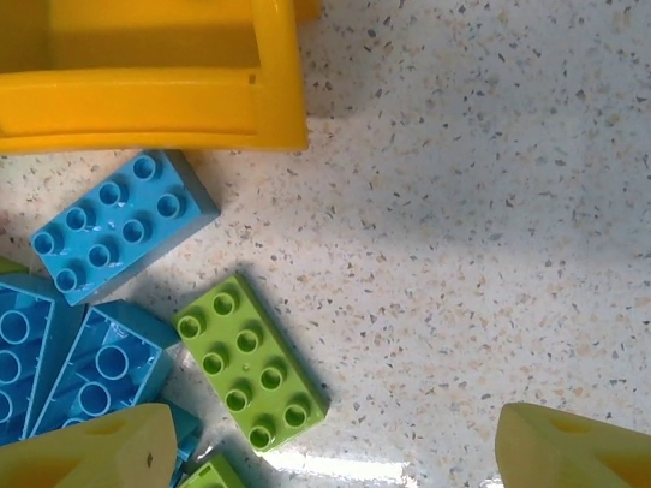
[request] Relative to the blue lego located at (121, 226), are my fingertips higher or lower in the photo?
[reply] Lower
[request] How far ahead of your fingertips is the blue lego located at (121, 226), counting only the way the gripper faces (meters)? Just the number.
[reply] 0.085
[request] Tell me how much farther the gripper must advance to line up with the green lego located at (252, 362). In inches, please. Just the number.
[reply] 2.8
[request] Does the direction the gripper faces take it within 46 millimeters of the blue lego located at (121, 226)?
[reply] No
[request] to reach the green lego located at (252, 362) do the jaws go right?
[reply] No
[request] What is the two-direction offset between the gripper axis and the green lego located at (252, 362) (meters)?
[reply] 0.030 to the left, 0.043 down
